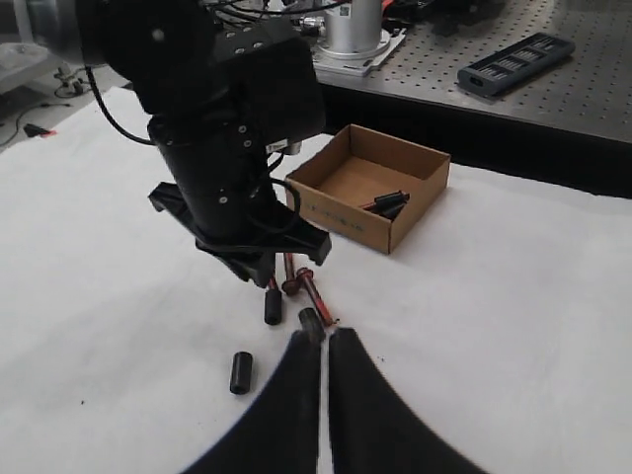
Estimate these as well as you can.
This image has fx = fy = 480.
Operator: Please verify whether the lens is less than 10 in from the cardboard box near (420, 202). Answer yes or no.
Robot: no
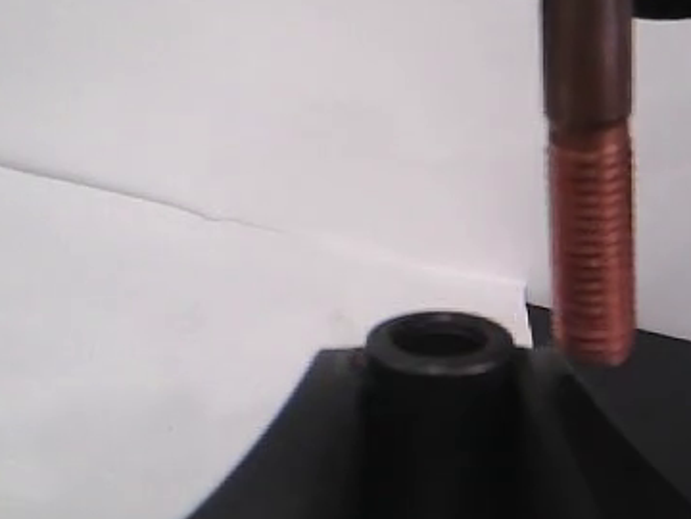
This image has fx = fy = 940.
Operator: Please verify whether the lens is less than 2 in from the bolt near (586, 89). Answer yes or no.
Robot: no
